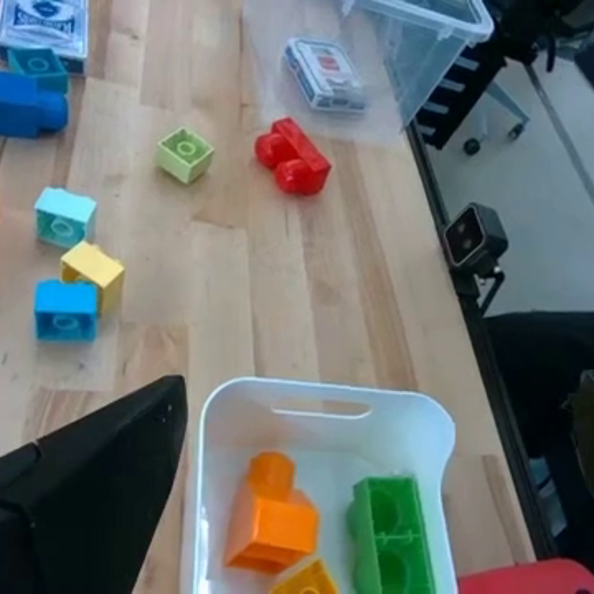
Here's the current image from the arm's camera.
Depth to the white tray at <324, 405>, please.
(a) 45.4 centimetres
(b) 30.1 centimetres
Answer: b
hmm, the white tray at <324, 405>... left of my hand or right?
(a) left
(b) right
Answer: a
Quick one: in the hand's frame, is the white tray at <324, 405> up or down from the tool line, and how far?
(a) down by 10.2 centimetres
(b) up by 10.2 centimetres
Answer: a
